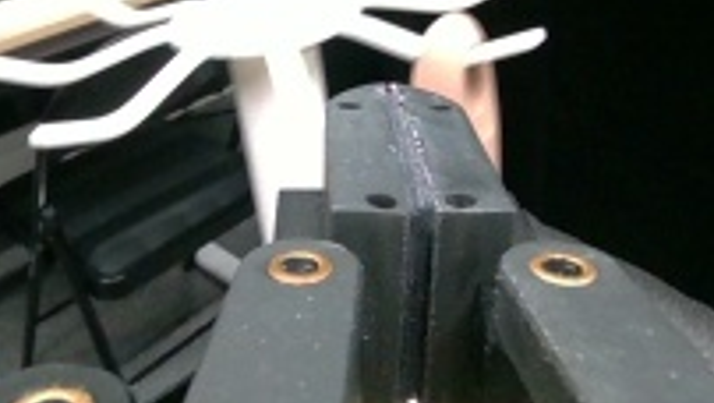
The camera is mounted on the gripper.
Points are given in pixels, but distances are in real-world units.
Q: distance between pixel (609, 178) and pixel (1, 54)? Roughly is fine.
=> 1.1 m
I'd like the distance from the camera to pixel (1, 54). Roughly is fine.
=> 1.1 m
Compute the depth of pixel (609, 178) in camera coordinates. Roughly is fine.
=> 1.4 m
